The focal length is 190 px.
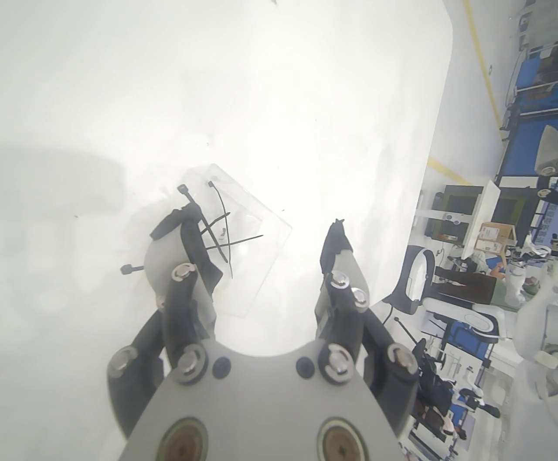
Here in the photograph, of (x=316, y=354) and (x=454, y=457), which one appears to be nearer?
(x=316, y=354)

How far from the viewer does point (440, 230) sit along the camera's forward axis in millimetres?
2355

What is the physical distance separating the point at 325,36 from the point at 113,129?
0.235 metres

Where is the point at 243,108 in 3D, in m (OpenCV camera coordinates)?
(-0.022, -0.108, 0.174)

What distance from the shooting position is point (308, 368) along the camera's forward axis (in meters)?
0.061

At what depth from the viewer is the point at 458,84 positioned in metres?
2.200

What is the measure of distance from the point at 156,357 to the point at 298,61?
10.37 inches

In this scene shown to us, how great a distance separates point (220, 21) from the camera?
0.149m

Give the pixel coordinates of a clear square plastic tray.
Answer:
(267,263)

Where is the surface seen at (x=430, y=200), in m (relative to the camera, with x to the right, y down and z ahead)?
(2.070, -0.366, 2.478)

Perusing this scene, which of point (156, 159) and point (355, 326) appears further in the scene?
point (156, 159)

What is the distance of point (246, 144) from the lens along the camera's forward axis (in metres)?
0.183

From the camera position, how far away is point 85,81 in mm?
114

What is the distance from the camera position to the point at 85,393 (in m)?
0.146

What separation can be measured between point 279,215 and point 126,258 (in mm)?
149

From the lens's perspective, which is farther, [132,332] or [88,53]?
[132,332]

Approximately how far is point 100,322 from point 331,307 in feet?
0.540

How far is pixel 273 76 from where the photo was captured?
0.185 meters
